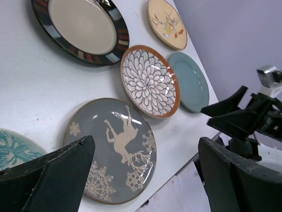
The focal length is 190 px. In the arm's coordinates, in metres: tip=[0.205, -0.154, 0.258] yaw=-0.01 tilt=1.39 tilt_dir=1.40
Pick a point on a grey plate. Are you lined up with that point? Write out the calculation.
Grey plate: pixel (112, 147)
Spot straight below the gripper: (50, 175)
Error right in the image ≈ 0.104 m
Error up in the image ≈ 0.069 m
Image right, in the arm's axes = (cos(yaw), sin(yaw)) = (cos(-0.01), sin(-0.01)) = (1.000, -0.010)
Image up, in the arm's axes = (-sin(yaw), cos(yaw)) = (0.010, 1.000)
Move = error right * image right + error up * image up = 0.104 * (1.000, -0.010) + 0.069 * (0.010, 1.000) = (0.105, 0.068) m
Target = tip + move = (0.205, -0.154) + (0.105, 0.068) = (0.310, -0.086) m
Length of the move = sqrt(0.105^2 + 0.068^2) = 0.125 m
Lined up (within 0.02 m)? 0.125 >= 0.02, so no
